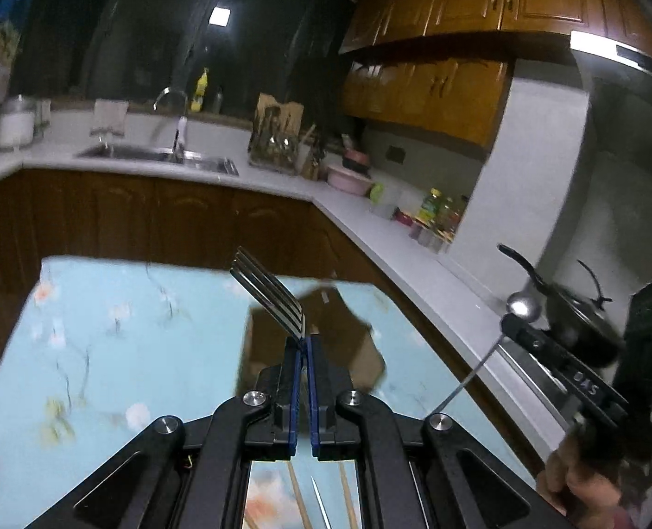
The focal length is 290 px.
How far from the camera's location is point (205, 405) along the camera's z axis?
0.301 meters

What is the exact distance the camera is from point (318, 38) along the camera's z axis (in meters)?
1.504

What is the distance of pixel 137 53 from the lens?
1111 millimetres

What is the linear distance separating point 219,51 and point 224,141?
0.635m

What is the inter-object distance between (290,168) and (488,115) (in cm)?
114.3

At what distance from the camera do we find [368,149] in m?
1.893

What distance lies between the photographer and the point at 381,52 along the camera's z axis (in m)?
1.255

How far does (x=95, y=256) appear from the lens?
101.8 centimetres

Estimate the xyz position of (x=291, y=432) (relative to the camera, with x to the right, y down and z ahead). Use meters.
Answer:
(-0.008, 0.045, 0.066)

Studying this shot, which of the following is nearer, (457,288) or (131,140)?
(457,288)

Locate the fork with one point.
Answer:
(268, 291)

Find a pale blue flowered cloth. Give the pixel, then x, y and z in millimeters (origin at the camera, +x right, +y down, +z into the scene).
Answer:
(95, 337), at (-328, 104, 302)

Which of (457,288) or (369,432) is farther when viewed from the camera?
(457,288)

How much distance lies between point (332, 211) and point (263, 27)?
139.6cm

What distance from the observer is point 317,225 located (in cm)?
124.7

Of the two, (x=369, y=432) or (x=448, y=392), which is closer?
(x=369, y=432)

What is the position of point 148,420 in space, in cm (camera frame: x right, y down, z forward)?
(-19.9, 18.0, 24.5)

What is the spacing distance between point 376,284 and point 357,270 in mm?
108

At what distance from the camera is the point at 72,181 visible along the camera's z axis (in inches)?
32.08
